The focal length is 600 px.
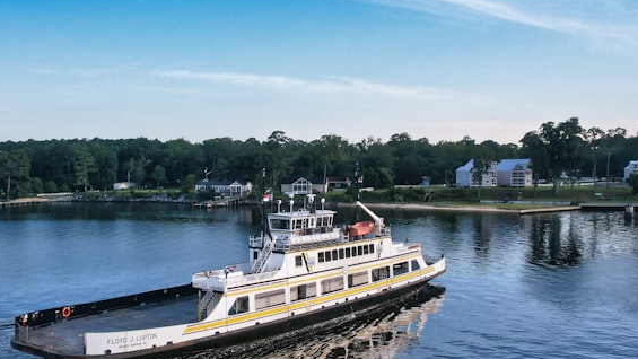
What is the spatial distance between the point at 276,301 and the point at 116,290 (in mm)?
21418

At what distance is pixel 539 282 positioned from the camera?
57835 mm

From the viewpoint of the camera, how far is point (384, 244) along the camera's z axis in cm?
4960

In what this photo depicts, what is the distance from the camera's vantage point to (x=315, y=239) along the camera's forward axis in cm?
4398

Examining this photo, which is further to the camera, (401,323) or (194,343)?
(401,323)

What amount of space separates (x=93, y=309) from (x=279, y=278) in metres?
12.1

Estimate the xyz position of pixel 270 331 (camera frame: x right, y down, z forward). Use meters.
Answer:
(-3.18, 9.95, 38.19)

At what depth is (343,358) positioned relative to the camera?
1388 inches

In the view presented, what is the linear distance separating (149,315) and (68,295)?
59.0 feet

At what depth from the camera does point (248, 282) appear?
3735 cm

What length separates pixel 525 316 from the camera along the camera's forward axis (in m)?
44.8

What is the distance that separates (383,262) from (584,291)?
19.2 m

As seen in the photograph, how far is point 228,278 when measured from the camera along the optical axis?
36250 mm

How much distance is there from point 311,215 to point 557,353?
18993 millimetres

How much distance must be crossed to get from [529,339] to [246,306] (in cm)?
1840

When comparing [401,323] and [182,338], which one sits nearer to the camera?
[182,338]

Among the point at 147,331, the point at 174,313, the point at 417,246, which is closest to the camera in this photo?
the point at 147,331

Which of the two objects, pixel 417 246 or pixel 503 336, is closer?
pixel 503 336

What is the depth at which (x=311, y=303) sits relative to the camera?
41105 mm

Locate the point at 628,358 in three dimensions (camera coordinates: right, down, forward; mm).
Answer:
(17809, 10401, 34532)

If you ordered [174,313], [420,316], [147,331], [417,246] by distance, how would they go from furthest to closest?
[417,246], [420,316], [174,313], [147,331]

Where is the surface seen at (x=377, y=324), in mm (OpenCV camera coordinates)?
(4277, 10725, 43390)

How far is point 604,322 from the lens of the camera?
4281cm
